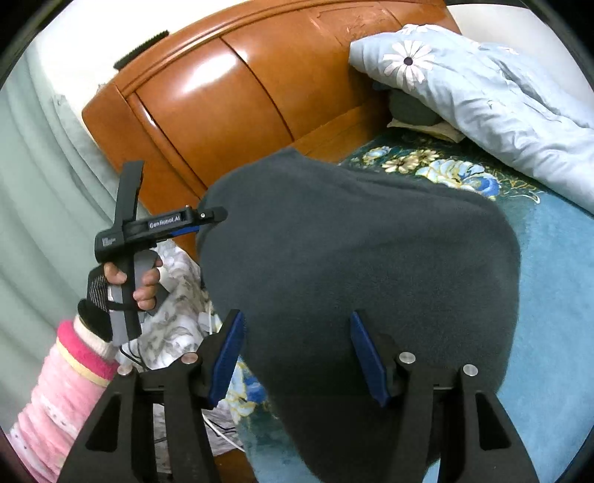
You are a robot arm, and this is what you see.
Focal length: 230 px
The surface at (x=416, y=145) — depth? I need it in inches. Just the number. 19.6
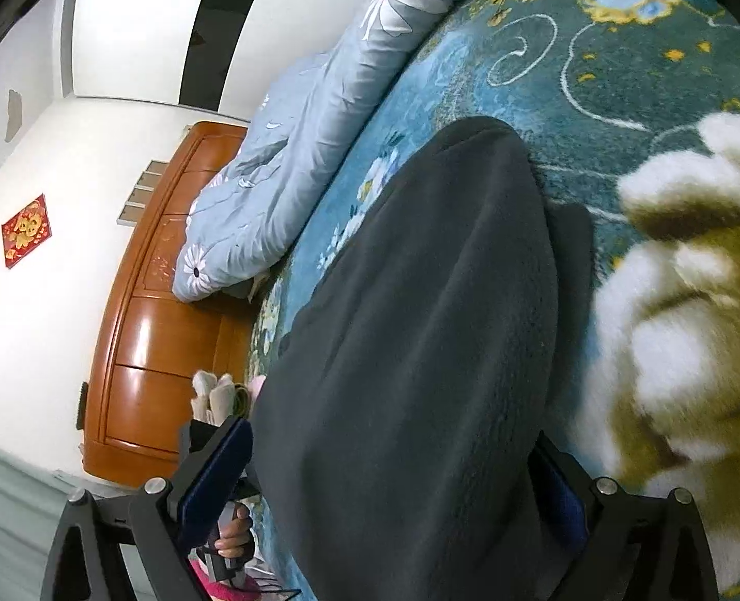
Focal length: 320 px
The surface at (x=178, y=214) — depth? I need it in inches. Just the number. 45.2
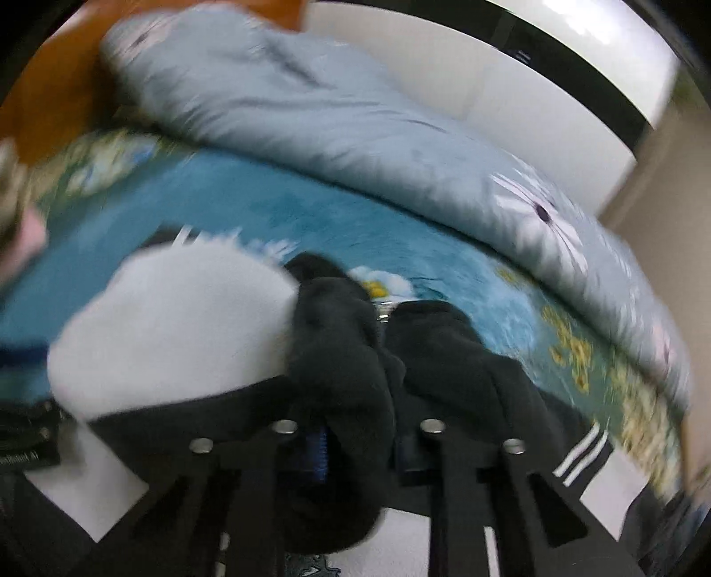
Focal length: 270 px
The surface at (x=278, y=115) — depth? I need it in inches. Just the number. 14.2
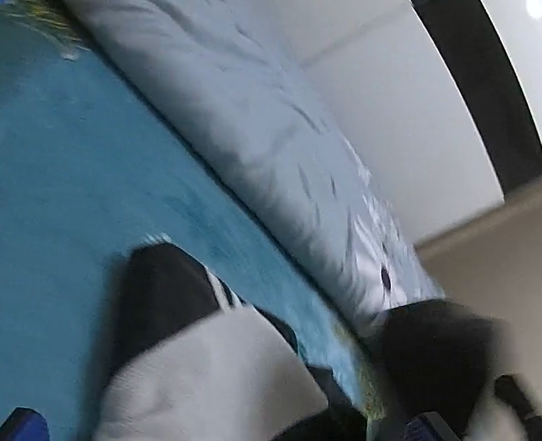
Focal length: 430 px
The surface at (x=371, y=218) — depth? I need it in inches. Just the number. 35.5
